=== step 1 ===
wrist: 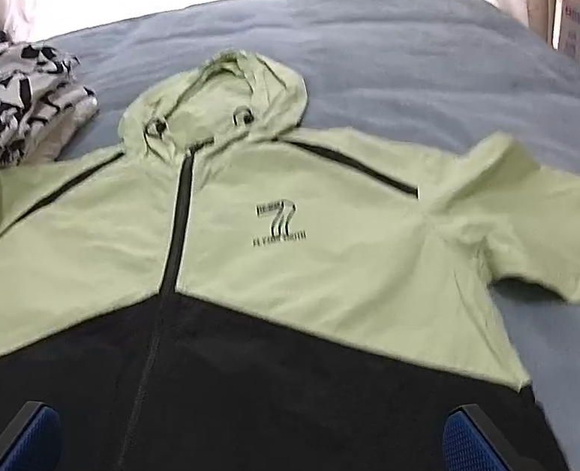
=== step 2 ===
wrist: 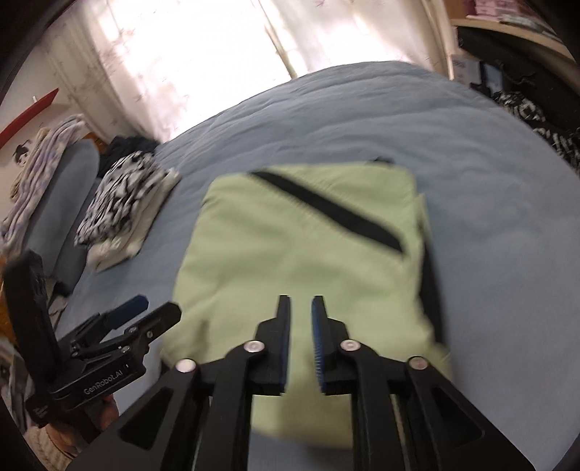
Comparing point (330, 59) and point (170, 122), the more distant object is point (170, 122).
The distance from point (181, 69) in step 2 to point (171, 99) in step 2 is 9.1 inches.
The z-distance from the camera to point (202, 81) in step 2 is 40.1 inches.
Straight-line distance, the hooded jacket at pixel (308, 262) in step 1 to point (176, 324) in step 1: 6.6 inches.
